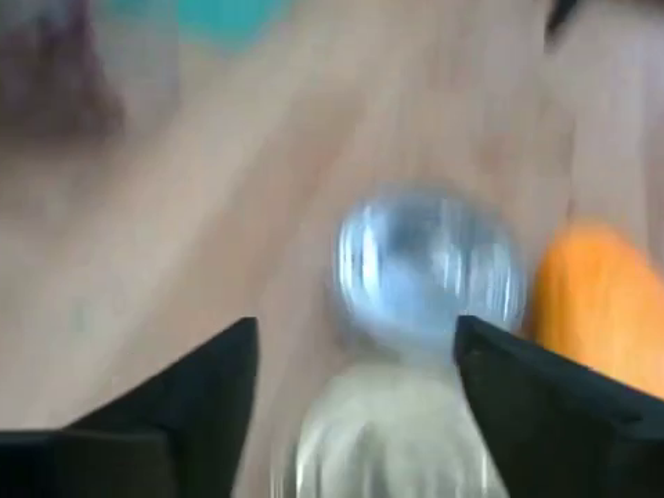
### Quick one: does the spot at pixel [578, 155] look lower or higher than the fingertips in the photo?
Higher.

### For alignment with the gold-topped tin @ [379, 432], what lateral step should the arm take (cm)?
Right 1.7 centimetres.

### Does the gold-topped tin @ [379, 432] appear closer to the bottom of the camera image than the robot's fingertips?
Yes.

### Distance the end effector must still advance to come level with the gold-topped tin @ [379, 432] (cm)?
Roughly 5.7 centimetres.

